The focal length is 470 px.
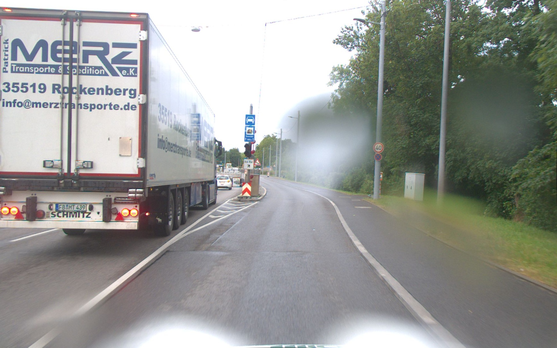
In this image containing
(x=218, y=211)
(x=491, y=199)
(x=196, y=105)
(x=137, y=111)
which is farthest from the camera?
(x=491, y=199)

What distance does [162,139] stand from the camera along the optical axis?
9268mm

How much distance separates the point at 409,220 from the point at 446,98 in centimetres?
1726

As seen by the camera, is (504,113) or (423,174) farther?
(423,174)

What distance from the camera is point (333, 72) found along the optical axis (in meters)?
54.6

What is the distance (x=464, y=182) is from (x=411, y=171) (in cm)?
649

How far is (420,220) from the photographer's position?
15.0m

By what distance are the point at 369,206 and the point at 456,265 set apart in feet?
44.4

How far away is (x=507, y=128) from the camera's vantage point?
23609mm

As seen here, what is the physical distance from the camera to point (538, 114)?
73.6ft

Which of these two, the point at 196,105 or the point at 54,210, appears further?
the point at 196,105

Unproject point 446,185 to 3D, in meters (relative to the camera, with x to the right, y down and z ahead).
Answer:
(10.38, 0.87, 29.66)

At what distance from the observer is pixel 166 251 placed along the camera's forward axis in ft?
29.8

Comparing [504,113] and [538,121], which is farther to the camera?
[504,113]

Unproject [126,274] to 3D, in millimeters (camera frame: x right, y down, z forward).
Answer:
(-2392, 1500, 7138)

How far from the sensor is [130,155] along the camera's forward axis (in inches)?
291

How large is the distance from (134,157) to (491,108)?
2196 cm

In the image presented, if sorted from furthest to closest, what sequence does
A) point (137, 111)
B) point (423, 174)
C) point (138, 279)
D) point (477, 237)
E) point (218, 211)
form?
point (423, 174) > point (218, 211) > point (477, 237) > point (137, 111) > point (138, 279)

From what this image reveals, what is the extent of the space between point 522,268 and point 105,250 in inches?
290

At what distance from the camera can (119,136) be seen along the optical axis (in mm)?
7368

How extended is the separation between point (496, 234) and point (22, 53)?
1098 cm

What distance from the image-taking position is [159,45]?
889cm

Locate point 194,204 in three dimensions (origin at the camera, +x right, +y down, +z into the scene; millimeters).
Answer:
(-2811, 1006, 14921)
